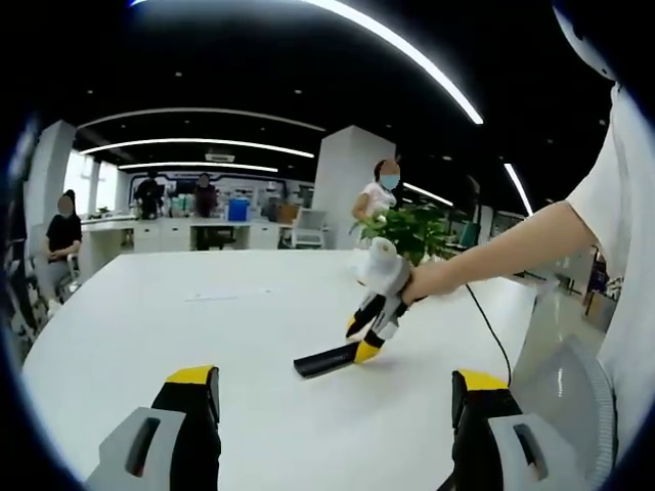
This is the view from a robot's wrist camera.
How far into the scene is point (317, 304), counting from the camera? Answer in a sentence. The depth is 568 mm.
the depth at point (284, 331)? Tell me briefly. Roughly 415 mm.
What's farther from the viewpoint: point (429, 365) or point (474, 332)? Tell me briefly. Point (474, 332), by depth.
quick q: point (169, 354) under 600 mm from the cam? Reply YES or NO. YES
